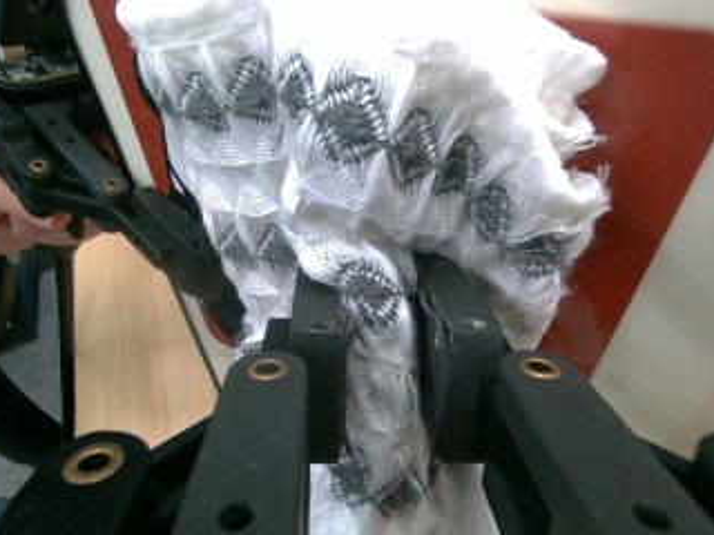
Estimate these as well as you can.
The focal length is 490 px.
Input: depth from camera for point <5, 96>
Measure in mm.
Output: 162 mm
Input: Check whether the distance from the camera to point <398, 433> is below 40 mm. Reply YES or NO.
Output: NO
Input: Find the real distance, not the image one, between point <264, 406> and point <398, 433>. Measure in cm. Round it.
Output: 3 cm
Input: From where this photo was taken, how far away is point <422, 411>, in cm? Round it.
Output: 9 cm
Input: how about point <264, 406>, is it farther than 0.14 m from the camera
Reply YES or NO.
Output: NO
